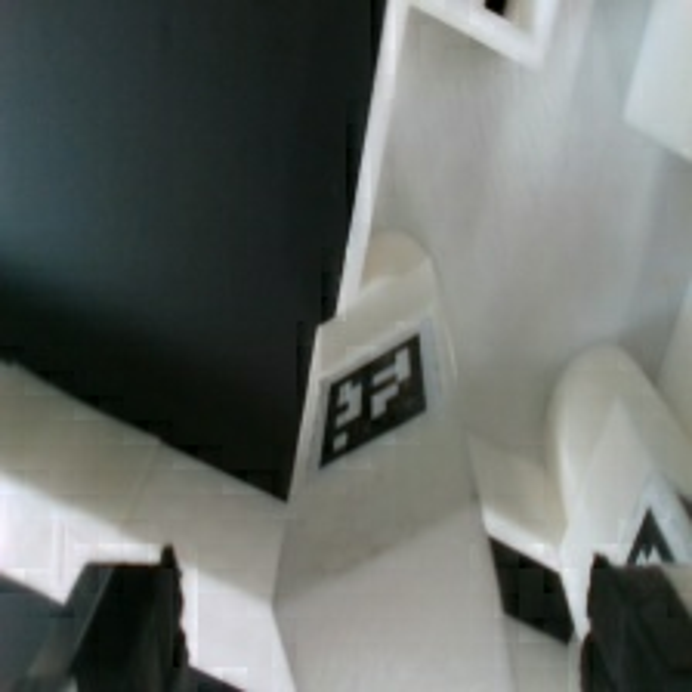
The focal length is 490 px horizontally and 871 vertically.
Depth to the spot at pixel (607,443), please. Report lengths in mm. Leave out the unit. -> 123
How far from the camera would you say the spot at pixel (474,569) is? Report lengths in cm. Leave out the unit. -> 6.5
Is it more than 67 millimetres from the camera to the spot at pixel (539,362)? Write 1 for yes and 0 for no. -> 1
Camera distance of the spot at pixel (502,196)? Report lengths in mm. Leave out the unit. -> 140
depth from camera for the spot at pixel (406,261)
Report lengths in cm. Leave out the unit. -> 13.6
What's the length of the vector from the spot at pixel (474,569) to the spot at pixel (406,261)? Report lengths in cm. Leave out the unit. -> 7.8
